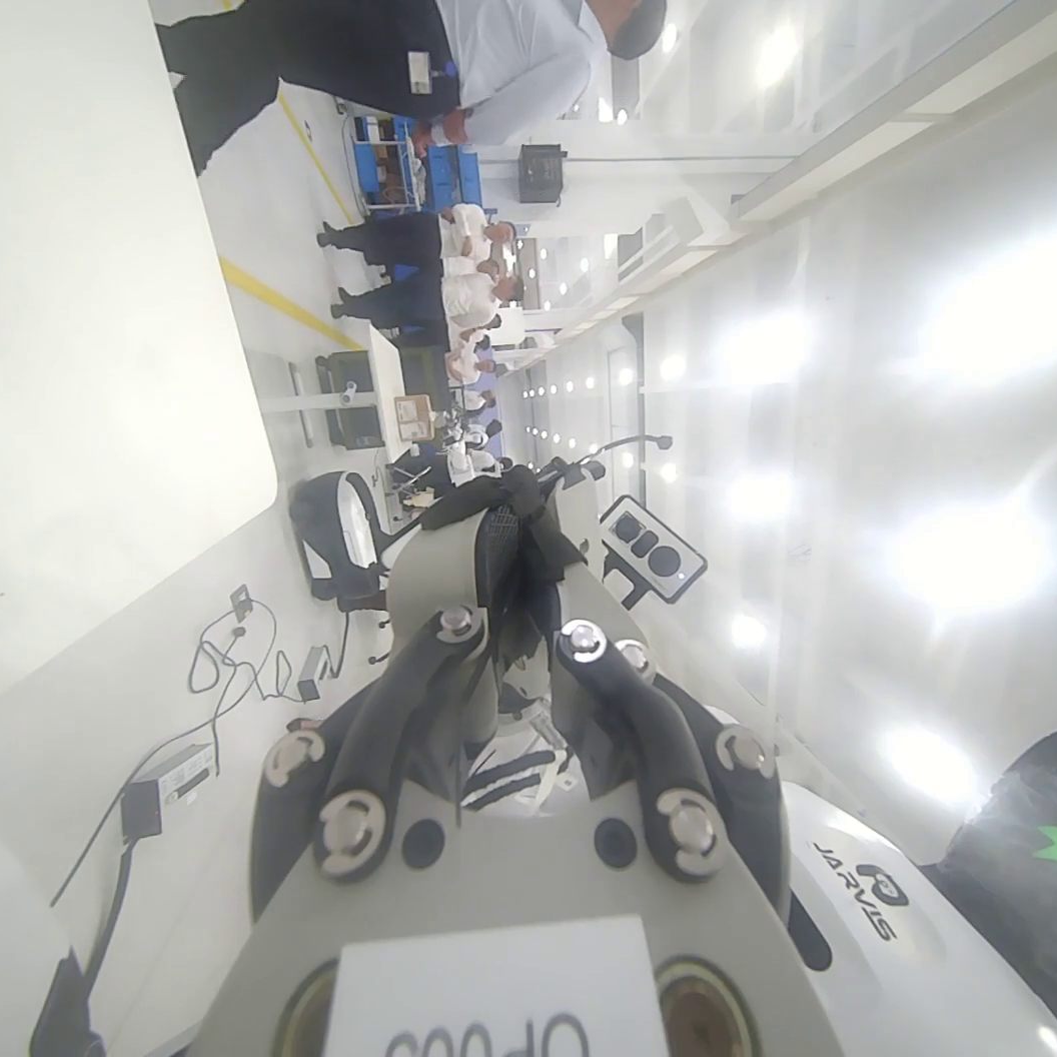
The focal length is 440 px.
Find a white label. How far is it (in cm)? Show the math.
Pixel: (571, 989)
Edges: (335, 986), (654, 986)
Span in the image = 654 - 335 = 319 px
Actual span ≈ 3.4 cm
Distance from the camera = focal length * actual span / span in the image = 440 * 3.4 / 319 = 4.7 cm
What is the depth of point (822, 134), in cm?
408.1
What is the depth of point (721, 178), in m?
4.935
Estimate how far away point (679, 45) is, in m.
4.767
